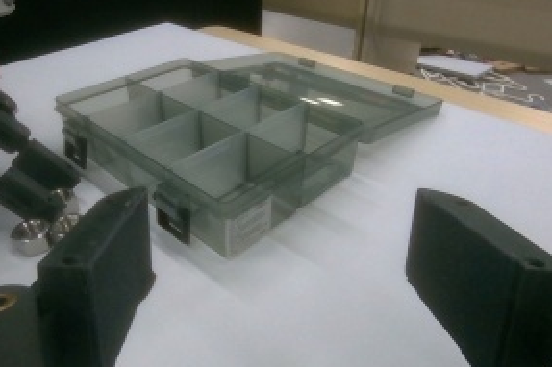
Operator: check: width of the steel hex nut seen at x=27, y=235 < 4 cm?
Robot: yes
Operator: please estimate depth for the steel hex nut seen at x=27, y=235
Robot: Somewhere near 24.1 cm.
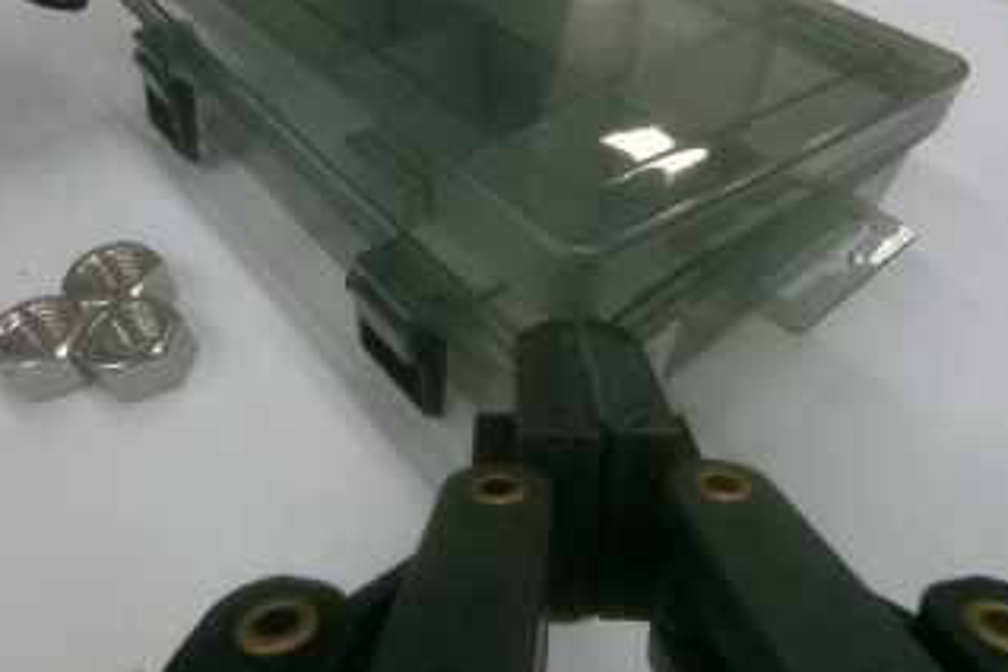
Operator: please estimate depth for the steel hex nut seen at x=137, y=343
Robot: Somewhere near 14.9 cm.
